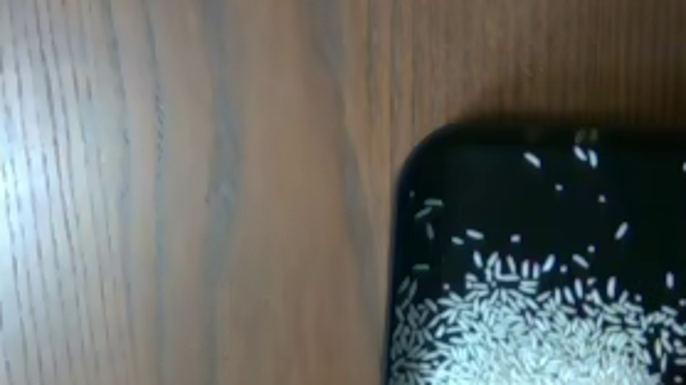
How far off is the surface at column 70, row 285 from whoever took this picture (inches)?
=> About 11.7 inches
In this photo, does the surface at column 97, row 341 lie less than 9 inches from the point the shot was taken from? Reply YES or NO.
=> NO
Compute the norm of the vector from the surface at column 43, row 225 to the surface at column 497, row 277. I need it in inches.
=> About 6.8 inches
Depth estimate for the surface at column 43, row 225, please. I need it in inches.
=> About 11.5 inches
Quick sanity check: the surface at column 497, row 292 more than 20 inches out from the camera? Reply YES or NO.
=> NO
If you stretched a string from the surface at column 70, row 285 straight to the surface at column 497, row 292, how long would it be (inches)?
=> About 6.4 inches
